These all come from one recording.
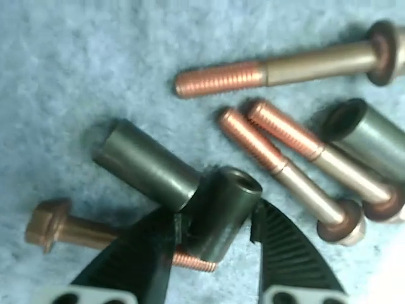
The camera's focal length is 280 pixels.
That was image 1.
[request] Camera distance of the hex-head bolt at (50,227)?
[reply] 101mm.
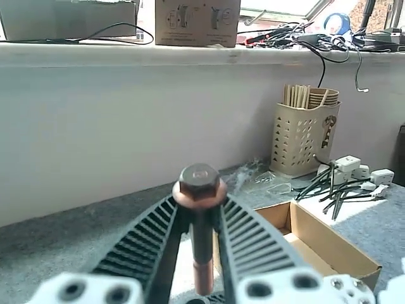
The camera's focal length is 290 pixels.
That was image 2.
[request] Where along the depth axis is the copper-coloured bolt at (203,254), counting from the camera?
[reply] 121mm.
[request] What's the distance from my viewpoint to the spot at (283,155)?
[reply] 634mm.
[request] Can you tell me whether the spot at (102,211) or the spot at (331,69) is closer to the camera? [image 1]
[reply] The spot at (331,69).
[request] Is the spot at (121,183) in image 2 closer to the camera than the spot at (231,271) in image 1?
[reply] No.
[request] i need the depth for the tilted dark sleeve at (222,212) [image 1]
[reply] 105mm.
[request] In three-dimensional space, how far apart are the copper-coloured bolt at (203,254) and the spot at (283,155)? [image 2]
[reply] 544mm.
